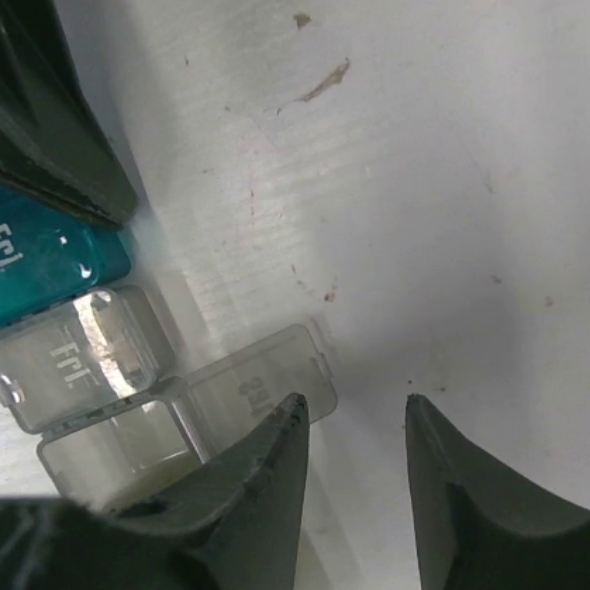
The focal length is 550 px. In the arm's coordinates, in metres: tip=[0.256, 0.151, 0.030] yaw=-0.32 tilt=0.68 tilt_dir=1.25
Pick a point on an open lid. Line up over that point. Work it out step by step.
Open lid: at (262, 376)
Where the gripper would land: (357, 391)
Error right in the picture ≈ -0.028 m
Error up in the picture ≈ 0.004 m
Picture right, in the arm's axes = (cos(yaw), sin(yaw)) = (cos(-0.32), sin(-0.32)) = (0.949, -0.315)
Picture up, in the arm's axes = (-sin(yaw), cos(yaw)) = (0.315, 0.949)
Move = error right × picture right + error up × picture up = -0.028 × (0.949, -0.315) + 0.004 × (0.315, 0.949) = (-0.025, 0.013) m
Target = tip + move = (0.256, 0.151) + (-0.025, 0.013) = (0.231, 0.164) m
Length of the move = √((-0.025)² + 0.013²) = 0.028 m
Lined up to begin with (within 0.02 m)? 0.028 ≥ 0.02, so no
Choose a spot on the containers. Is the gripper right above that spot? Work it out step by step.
Containers: at (51, 358)
Where the gripper would land: (357, 391)
Error right in the picture ≈ -0.077 m
Error up in the picture ≈ 0.016 m
Picture right, in the arm's axes = (cos(yaw), sin(yaw)) = (cos(-0.32), sin(-0.32)) = (0.949, -0.315)
Picture up, in the arm's axes = (-sin(yaw), cos(yaw)) = (0.315, 0.949)
Move = error right × picture right + error up × picture up = -0.077 × (0.949, -0.315) + 0.016 × (0.315, 0.949) = (-0.068, 0.039) m
Target = tip + move = (0.256, 0.151) + (-0.068, 0.039) = (0.188, 0.190) m
Length of the move = √((-0.068)² + 0.039²) = 0.078 m
Lined up (within 0.02 m)? 0.078 ≥ 0.02, so no
